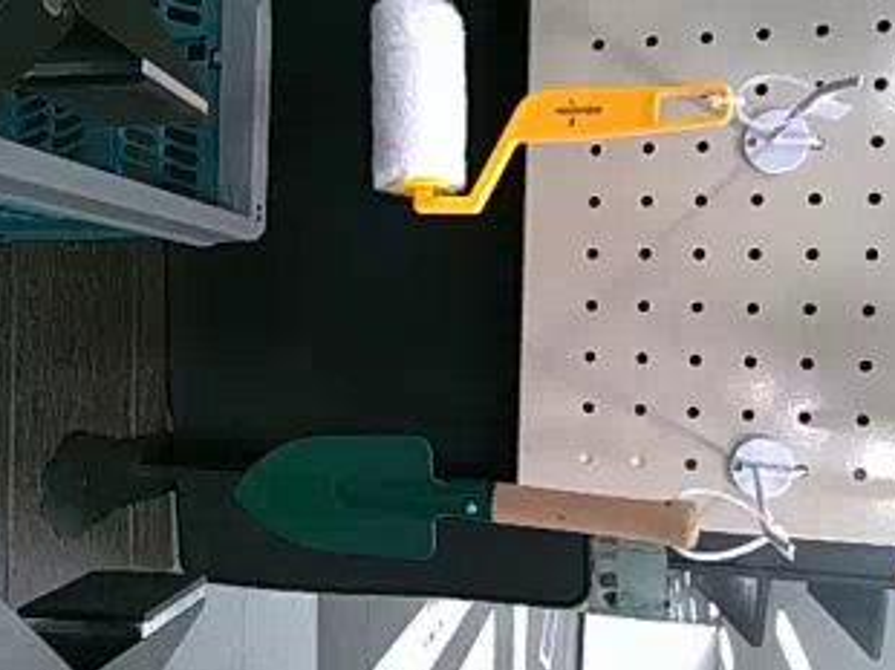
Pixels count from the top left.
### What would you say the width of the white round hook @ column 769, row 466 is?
about 33 millimetres

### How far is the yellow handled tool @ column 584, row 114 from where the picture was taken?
about 274 millimetres

